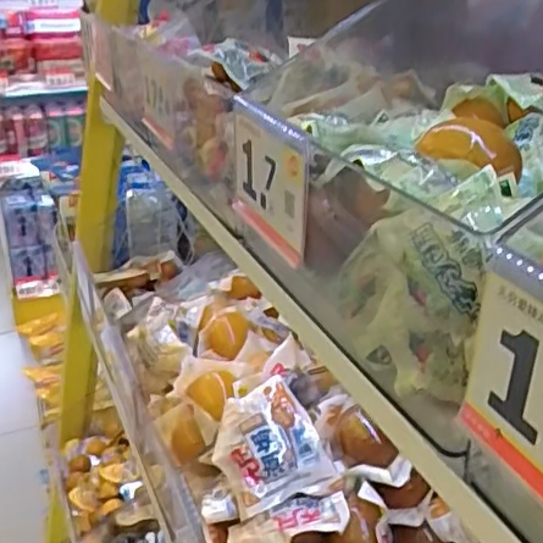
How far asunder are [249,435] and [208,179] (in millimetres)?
168

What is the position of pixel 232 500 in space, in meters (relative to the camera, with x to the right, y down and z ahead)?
(-0.024, 0.138, 0.422)

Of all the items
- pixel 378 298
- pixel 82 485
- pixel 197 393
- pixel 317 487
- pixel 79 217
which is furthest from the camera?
pixel 79 217

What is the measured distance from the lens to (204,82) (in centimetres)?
44.9

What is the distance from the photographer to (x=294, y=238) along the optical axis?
1.111ft

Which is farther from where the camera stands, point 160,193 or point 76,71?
point 76,71

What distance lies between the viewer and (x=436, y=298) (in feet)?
0.809

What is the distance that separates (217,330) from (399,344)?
0.339m

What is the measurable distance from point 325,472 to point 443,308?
217 mm

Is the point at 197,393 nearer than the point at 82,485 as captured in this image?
Yes

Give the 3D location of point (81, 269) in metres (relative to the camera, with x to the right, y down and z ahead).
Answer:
(-0.218, -0.003, 0.804)

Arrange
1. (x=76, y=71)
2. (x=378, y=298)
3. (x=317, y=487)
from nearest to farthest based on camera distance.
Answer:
(x=378, y=298), (x=317, y=487), (x=76, y=71)

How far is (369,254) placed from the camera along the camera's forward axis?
0.971ft

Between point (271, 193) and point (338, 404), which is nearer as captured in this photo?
point (271, 193)

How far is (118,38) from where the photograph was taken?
67.4cm

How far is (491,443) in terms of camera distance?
21.9 cm

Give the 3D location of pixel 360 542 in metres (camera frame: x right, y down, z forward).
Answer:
(0.050, 0.153, 0.395)

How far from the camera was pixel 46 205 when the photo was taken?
2534mm

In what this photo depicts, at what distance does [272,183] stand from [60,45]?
2.235m

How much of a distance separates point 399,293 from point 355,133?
3.70 inches

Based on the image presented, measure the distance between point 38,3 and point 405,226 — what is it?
90.06 inches

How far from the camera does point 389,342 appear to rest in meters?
0.288

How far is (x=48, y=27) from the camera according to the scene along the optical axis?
230.7 centimetres
